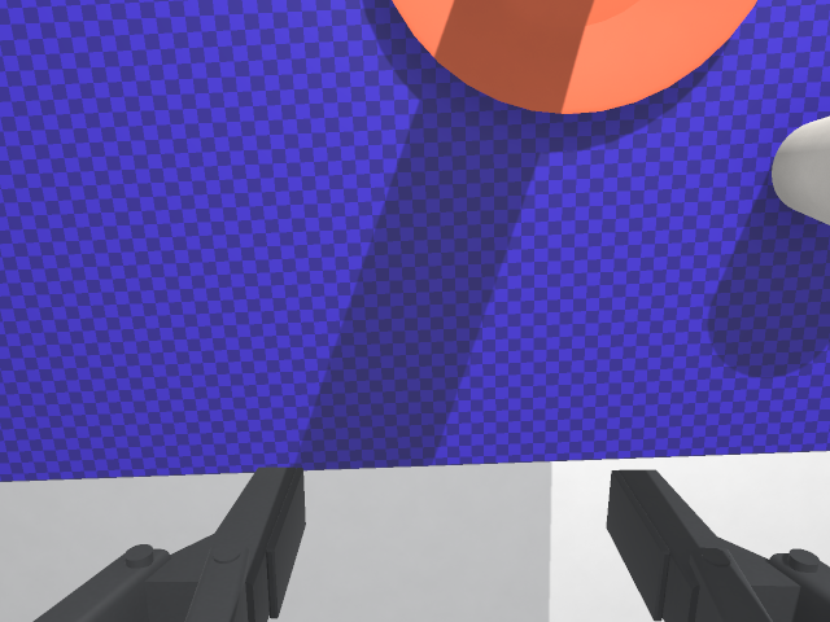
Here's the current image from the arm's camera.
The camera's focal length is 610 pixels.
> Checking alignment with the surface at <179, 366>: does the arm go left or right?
Left, no doubt.
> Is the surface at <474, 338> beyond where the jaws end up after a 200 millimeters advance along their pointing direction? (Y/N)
Y.
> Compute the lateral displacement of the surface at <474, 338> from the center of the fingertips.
Roughly 3.0 centimeters to the right.
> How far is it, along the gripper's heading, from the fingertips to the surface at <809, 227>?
About 27.0 centimeters.
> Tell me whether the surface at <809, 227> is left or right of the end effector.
It's right for the surface at <809, 227>.
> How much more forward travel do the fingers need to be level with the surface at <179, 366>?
27.0 centimeters forward.
